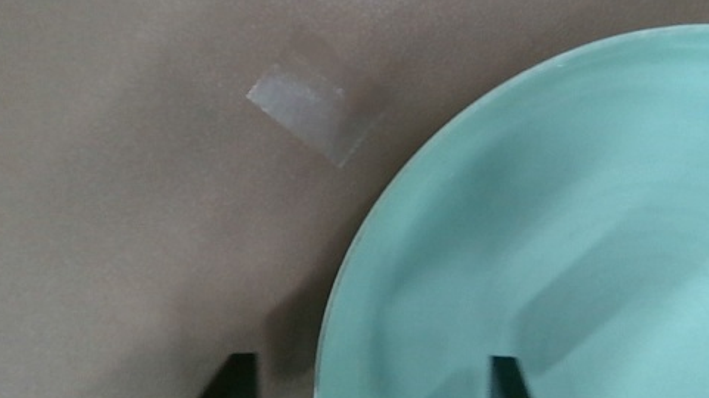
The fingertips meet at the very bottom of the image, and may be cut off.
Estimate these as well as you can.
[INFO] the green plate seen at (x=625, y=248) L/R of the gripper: right
